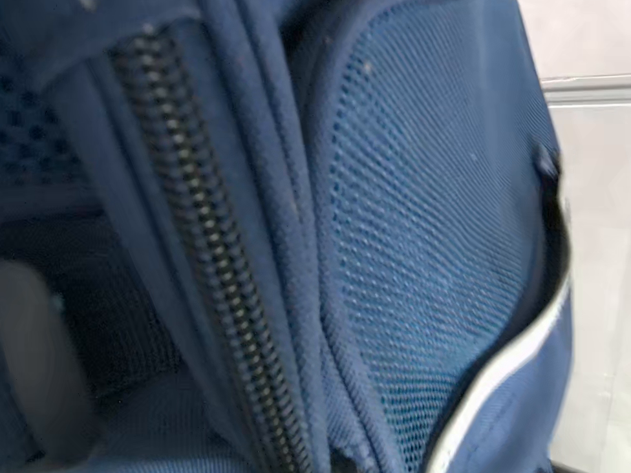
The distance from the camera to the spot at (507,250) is 16.8 centimetres.
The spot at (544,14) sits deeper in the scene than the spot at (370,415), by 53.7 centimetres.
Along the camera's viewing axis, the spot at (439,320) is 12.3 centimetres out.
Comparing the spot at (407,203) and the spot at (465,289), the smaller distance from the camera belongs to the spot at (407,203).
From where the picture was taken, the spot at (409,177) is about 10.4 centimetres away.
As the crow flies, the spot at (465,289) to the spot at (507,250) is 4.5 centimetres.
